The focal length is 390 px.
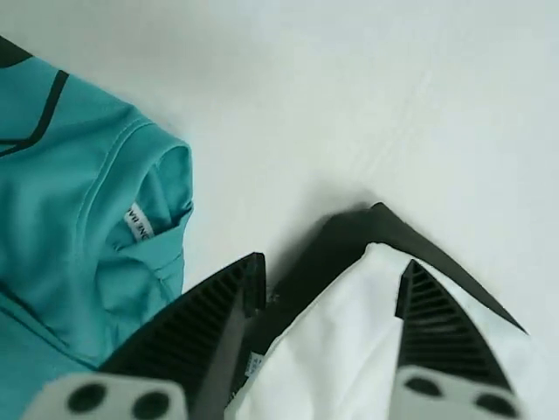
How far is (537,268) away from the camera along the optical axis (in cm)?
27.7

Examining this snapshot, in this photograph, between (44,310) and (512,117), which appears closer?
(44,310)

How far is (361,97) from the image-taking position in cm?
23.4

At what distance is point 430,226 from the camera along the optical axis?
0.254 m

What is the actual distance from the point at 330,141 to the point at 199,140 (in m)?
0.076

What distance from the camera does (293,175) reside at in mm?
231

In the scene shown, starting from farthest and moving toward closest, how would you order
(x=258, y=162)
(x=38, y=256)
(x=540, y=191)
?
(x=540, y=191)
(x=258, y=162)
(x=38, y=256)

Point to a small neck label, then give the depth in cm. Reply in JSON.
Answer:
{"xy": [136, 225], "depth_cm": 20.5}

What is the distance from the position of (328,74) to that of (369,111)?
33 millimetres

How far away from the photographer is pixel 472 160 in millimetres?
255

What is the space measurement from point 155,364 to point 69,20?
188mm

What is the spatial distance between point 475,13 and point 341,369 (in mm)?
226

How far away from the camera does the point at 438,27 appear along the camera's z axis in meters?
0.240

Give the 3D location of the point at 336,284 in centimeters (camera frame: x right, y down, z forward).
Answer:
(2.5, 3.8, 20.2)

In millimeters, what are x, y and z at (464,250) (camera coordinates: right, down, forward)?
(117, 27, 262)

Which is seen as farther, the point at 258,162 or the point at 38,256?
the point at 258,162

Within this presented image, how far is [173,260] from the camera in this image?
21.2cm

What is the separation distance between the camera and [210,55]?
0.699ft
